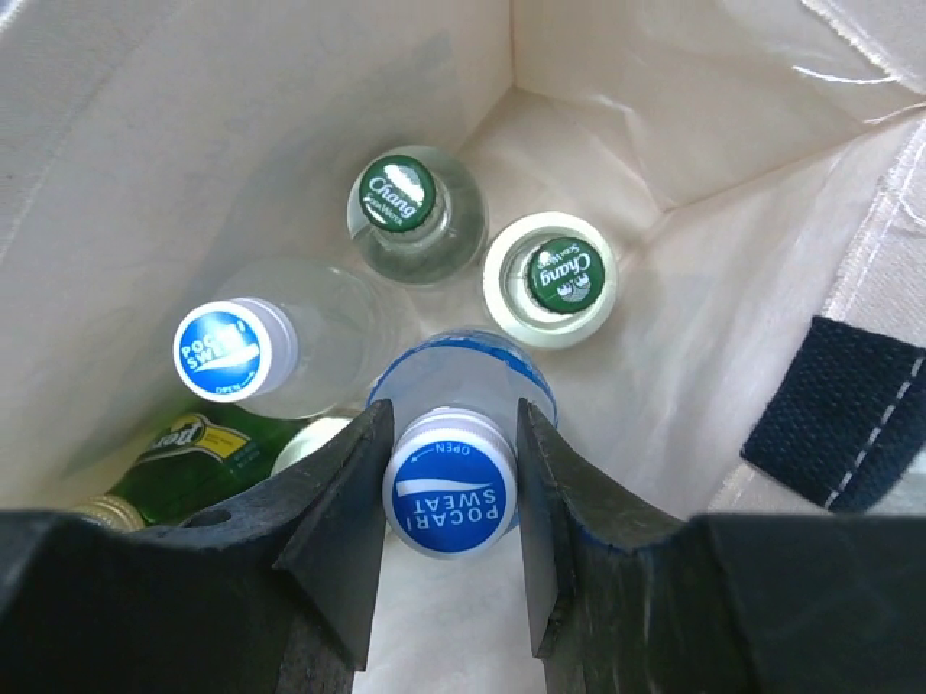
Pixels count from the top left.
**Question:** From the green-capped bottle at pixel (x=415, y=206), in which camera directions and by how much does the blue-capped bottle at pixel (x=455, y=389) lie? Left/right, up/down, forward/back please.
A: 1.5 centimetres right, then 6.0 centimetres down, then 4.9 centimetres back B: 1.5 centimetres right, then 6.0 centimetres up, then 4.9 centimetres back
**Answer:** A

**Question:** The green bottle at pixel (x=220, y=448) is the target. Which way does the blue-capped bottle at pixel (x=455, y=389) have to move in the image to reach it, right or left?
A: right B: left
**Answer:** B

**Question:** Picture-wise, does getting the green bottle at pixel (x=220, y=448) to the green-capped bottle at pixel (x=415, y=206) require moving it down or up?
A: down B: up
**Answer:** B

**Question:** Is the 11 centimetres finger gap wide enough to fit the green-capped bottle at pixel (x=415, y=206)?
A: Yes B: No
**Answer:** A

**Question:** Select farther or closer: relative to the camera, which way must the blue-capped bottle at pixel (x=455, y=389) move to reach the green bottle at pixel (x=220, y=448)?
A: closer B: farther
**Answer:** B

